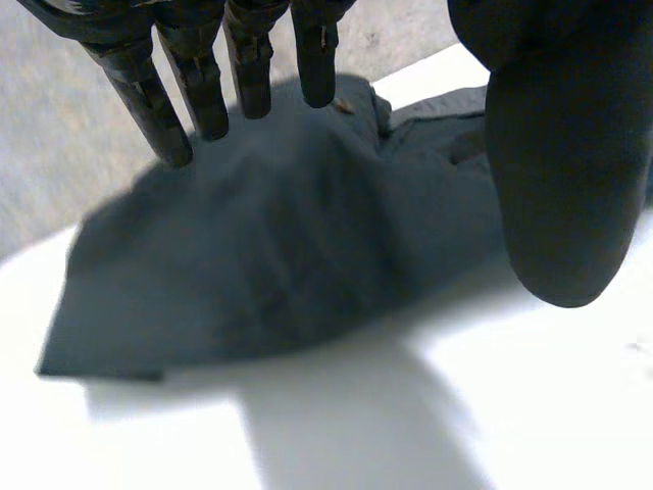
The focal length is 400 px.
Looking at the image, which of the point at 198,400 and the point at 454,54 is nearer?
the point at 198,400

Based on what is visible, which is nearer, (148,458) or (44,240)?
(148,458)

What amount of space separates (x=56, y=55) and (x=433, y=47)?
2.126 feet

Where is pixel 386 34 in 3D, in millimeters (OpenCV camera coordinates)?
(109, -399, 741)

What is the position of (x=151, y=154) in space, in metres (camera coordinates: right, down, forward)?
(-0.301, -0.161, 0.683)

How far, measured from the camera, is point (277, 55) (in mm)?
691

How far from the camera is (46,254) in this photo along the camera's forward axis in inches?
24.30

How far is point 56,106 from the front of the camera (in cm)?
61.0

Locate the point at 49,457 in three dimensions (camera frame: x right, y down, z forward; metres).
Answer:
(-0.211, 0.159, 0.302)

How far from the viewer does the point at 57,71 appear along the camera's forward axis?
1.944 feet

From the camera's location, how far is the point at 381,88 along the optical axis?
72.1 cm

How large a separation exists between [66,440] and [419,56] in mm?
802

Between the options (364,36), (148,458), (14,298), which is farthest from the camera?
(364,36)

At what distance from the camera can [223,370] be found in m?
0.33

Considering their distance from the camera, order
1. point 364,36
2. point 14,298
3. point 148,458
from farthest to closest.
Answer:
point 364,36, point 14,298, point 148,458

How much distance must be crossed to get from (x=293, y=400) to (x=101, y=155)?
22.23 inches

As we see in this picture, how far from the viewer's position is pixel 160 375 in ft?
1.12

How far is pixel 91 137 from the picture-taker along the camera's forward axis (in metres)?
0.64

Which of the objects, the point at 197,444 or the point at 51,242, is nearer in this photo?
the point at 197,444

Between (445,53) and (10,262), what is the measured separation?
844 mm

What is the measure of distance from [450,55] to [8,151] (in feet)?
2.49

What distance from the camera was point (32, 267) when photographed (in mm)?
592

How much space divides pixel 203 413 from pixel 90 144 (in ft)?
1.75
